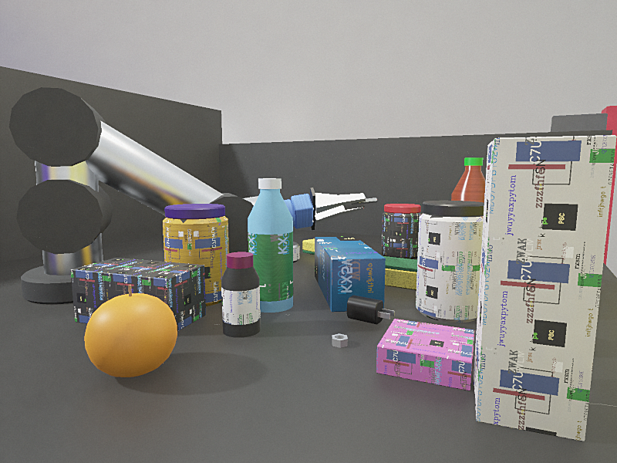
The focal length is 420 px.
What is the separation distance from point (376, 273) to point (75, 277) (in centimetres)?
37.3

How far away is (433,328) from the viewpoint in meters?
0.419

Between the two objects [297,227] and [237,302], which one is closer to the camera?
[237,302]

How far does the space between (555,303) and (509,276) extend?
33 mm

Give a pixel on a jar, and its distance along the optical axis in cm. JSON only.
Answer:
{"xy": [198, 241], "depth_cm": 54.7}

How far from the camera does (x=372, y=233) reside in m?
1.205

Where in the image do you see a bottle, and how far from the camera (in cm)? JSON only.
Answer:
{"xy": [272, 246], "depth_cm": 53.2}

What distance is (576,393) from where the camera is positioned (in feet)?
0.925

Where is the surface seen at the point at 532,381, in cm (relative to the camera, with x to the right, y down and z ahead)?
(15.7, 10.5, 29.0)

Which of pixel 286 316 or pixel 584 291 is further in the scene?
pixel 286 316

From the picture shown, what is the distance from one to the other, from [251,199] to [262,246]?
209 millimetres

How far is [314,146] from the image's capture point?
125.3 cm

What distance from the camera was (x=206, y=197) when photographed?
67.8cm

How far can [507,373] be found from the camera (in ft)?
0.969

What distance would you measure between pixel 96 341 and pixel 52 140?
342 millimetres

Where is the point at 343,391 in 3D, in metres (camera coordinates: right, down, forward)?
(0.030, 0.135, 0.350)

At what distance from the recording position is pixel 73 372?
1.256 feet

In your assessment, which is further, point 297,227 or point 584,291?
point 297,227

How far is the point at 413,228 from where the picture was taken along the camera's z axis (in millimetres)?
858

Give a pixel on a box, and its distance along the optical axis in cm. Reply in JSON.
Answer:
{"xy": [143, 278], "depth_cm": 46.6}
